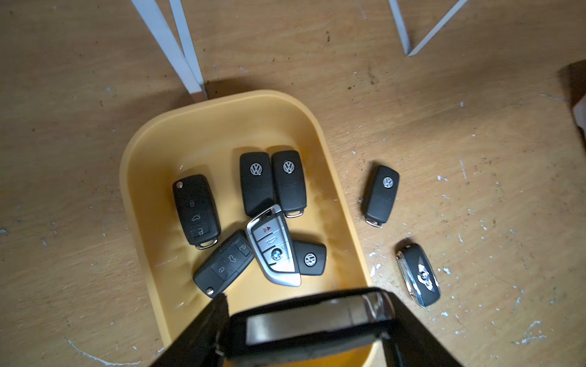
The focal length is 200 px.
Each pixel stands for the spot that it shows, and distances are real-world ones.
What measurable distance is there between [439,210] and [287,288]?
0.730 ft

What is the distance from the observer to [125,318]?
19.9 cm

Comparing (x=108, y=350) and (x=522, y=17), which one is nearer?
(x=108, y=350)

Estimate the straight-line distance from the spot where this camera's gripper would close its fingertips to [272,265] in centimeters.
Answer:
11.1

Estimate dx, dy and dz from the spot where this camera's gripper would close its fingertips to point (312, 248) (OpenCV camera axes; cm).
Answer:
(1.4, 1.3, 12.5)

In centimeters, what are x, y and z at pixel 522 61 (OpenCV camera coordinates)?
(36.7, -19.2, 33.9)

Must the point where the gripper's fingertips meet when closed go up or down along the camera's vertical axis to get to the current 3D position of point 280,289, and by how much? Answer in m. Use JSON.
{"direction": "down", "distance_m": 0.057}

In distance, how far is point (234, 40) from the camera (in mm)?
247

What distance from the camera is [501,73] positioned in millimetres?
327

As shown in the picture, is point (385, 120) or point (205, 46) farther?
point (385, 120)

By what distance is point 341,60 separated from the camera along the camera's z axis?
272 mm

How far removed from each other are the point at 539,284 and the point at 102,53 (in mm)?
629

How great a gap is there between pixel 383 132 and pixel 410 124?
0.04 m

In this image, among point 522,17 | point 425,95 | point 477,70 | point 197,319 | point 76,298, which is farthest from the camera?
point 522,17

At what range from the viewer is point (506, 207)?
11.91 inches

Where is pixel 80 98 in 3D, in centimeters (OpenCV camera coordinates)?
(-22.7, -8.4, 21.1)

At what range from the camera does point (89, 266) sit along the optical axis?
0.20m

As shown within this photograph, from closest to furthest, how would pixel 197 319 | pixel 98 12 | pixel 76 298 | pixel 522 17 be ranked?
pixel 197 319
pixel 76 298
pixel 98 12
pixel 522 17

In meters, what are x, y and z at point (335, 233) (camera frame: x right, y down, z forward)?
(0.037, 0.046, 0.215)

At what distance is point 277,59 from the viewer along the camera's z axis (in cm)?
25.5

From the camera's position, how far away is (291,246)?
0.20 metres

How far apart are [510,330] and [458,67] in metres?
0.36

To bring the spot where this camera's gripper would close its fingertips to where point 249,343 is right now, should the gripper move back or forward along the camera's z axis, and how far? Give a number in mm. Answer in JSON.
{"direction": "back", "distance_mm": 33}

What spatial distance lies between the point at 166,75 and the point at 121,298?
0.22m

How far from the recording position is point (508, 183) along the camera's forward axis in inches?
12.12

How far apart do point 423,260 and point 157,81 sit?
0.36m
